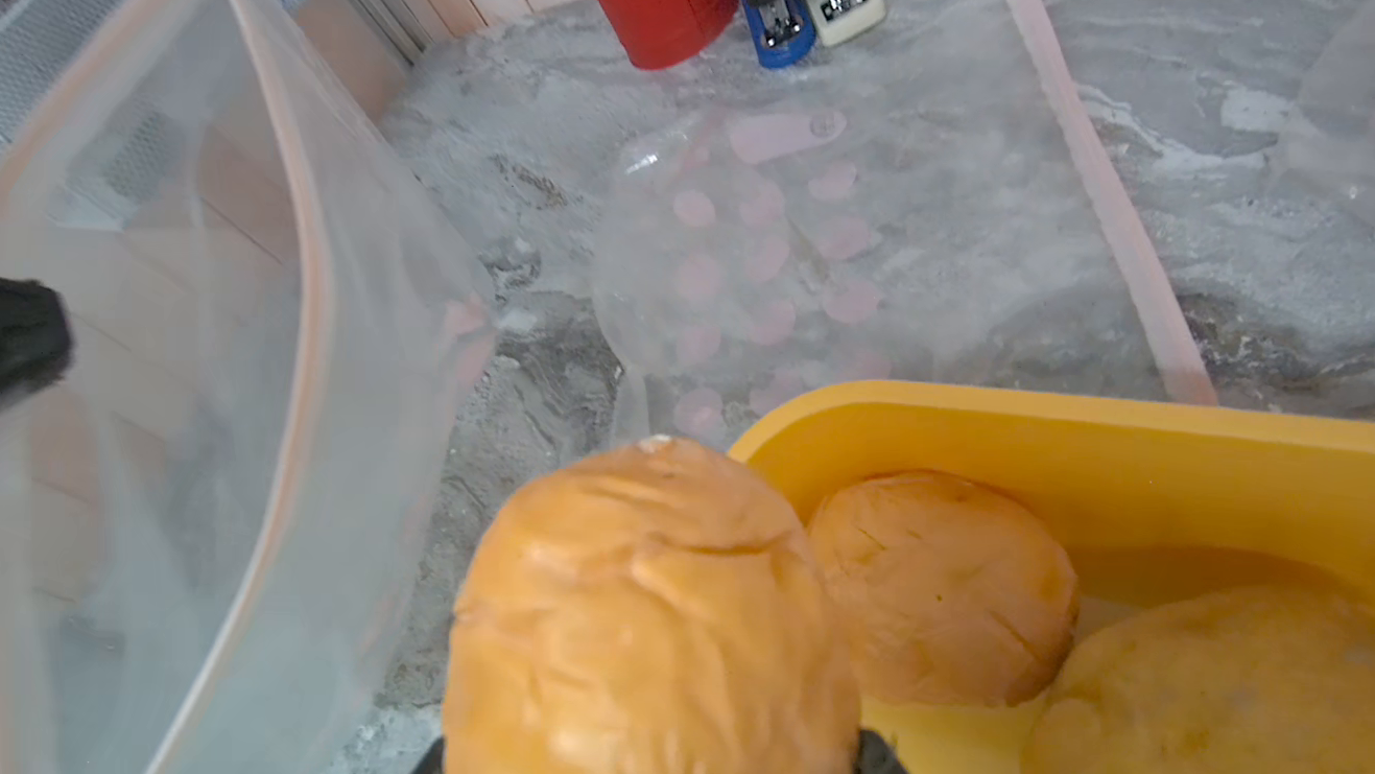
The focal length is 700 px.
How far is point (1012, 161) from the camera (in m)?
0.326
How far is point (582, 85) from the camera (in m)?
0.557
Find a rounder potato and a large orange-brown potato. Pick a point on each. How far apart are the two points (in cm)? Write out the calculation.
Rounder potato: pixel (1259, 766), depth ≈ 14.4 cm
Large orange-brown potato: pixel (654, 692), depth ≈ 7.2 cm
Offset across the image ≈ 13.2 cm
Depth offset = 14.4 − 7.2 = 7.2 cm
Total distance = √(offset across the image² + depth offset²) = √(13.2² + 7.2²) = 15.0 cm
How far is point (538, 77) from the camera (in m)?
0.601
